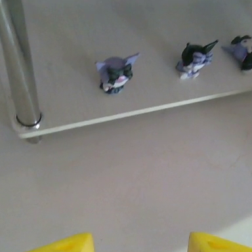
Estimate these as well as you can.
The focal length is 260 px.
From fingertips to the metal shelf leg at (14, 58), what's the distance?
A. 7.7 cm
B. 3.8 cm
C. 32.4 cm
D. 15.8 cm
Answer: D
